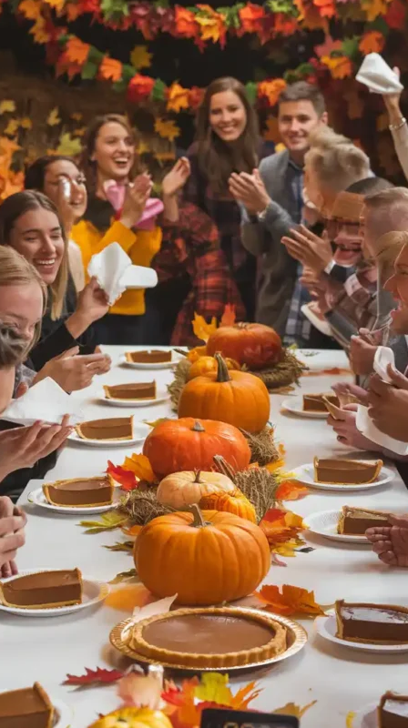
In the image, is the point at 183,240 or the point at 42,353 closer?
the point at 42,353

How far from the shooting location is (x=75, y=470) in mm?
2503

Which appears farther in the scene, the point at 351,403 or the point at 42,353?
the point at 42,353

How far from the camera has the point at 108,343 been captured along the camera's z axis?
17.9ft

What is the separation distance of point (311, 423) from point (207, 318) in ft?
9.23

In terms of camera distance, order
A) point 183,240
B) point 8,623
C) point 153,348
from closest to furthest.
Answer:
point 8,623
point 153,348
point 183,240

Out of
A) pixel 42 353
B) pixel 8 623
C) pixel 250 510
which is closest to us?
pixel 8 623

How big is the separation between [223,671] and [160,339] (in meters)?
4.66

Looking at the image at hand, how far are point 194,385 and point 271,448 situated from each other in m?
0.29

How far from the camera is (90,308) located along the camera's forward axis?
338cm

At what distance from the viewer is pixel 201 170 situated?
5.75 m

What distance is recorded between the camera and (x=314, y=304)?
12.8ft

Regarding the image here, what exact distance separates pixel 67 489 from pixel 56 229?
1518 mm

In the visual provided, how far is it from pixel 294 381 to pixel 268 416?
2.83 ft

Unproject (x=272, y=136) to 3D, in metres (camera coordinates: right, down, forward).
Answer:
(0.42, -1.39, 6.36)

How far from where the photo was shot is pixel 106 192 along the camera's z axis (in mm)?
5612

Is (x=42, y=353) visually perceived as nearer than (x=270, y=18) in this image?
Yes

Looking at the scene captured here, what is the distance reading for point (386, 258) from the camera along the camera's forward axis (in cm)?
302

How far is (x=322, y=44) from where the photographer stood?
6.20 m

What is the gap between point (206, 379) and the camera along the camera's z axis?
275 centimetres

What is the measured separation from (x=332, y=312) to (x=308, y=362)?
0.48 meters

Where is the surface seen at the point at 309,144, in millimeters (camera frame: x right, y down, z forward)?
(537, -1123, 5329)

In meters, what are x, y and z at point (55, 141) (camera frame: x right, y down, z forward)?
(-0.90, -1.35, 6.35)
